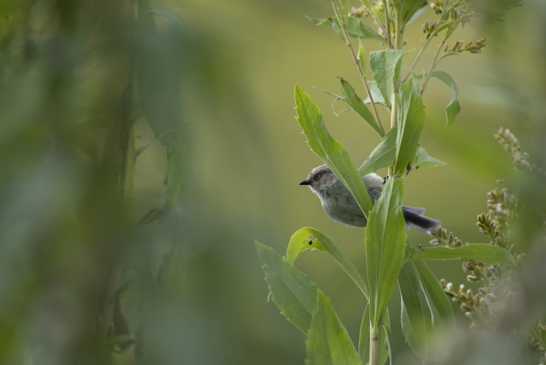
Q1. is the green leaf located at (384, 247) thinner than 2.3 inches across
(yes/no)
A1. yes

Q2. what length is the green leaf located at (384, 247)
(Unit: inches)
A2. 4.0 inches.

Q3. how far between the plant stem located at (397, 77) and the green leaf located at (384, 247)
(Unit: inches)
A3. The distance is about 5.0 inches.

